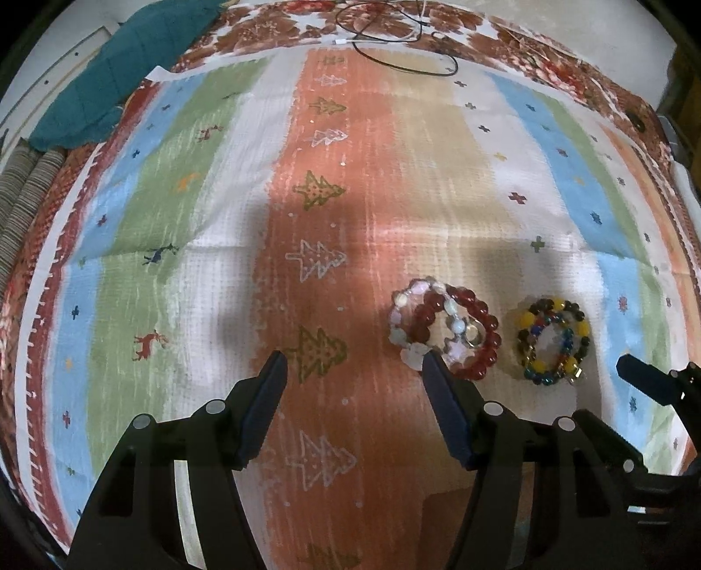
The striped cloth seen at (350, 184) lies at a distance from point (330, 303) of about 107 mm.
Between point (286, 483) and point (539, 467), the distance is 144 mm.
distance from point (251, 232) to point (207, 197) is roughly 69 mm
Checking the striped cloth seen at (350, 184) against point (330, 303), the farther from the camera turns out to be the striped cloth seen at (350, 184).
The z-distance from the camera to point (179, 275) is 184 mm.
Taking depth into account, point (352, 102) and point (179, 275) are 265 mm apart.
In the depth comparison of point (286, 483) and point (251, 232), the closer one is point (286, 483).
